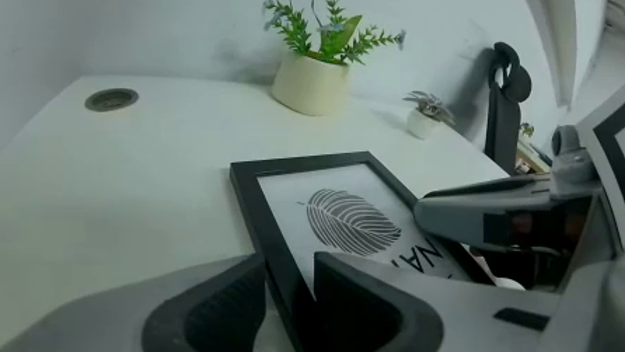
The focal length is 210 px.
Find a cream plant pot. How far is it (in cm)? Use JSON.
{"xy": [310, 86], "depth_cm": 28.7}
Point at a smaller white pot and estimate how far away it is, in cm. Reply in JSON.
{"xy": [422, 126], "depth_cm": 33.2}
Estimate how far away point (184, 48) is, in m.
0.302
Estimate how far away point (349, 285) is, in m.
0.077
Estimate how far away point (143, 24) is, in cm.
25.7
